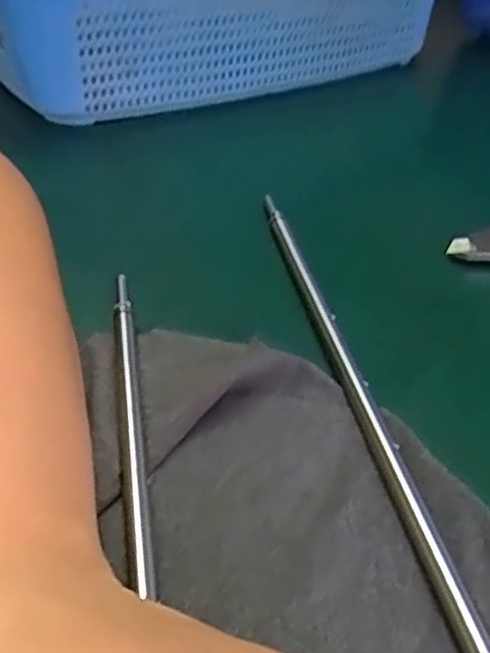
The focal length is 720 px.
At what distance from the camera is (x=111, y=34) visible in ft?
1.279

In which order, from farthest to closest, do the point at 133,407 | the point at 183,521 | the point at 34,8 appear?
the point at 34,8 → the point at 133,407 → the point at 183,521

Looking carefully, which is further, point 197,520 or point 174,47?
point 174,47

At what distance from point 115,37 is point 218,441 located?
0.259 meters

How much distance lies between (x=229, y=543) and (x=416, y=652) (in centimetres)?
5.8

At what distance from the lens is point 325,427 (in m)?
0.233

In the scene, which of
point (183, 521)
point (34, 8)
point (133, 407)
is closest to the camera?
point (183, 521)

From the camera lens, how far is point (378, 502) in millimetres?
208

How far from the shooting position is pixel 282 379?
24.1 cm

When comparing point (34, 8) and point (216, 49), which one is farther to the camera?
point (216, 49)

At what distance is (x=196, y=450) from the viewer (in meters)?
0.225

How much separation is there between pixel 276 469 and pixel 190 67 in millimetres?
278

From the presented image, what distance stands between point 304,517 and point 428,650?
51 millimetres

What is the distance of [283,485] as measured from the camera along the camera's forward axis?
21.6cm

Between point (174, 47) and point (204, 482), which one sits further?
point (174, 47)

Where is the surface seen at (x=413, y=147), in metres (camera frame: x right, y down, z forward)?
(0.139, -0.147, 0.593)

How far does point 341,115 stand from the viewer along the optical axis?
19.39 inches

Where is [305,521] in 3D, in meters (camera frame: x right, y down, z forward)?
(0.018, 0.057, 0.207)

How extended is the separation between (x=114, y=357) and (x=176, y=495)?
65 mm

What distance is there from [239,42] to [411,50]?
0.441 feet

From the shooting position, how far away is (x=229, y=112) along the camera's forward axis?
0.460 meters

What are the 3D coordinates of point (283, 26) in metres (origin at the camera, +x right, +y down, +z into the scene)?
(0.023, -0.174, 0.424)

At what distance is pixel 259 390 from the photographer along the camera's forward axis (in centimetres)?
24.0
